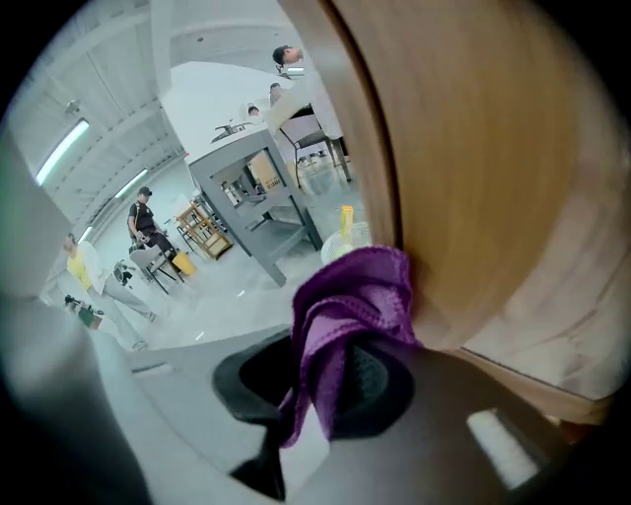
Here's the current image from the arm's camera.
The point at (279, 141) lies at roughly 1.025 m from the camera.
Measured from the camera, the point at (323, 113) is 0.644 m away.
Depth-wise, of the point at (241, 277) and the point at (335, 301), the nearer is the point at (335, 301).
Seen from the camera, the point at (306, 316) lies at a depth of 0.093 m.
The point at (298, 158) has a depth from the camera of 1.166 m.
The camera's distance to the point at (291, 242) comes out to 0.903 m.
